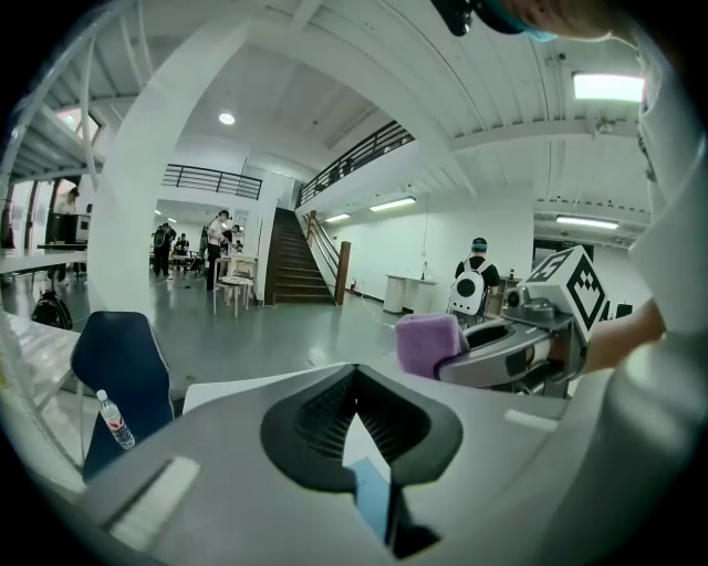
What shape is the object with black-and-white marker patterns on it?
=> A cube
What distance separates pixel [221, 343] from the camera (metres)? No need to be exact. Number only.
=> 1.2
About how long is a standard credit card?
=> A standard credit card is about 8.6 centimetres long.
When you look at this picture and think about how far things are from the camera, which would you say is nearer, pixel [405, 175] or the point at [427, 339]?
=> point at [427, 339]
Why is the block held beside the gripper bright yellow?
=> The block isn't yellow; it is purple.
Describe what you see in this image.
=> A fisheye view shows a large white-walled room with a staircase, several people standing about, a dark chair holding a plastic bottle, and a gripper device with a purple block and a black-and-white marker cube nearby.
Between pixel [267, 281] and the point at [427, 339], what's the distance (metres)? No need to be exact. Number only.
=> 2.6
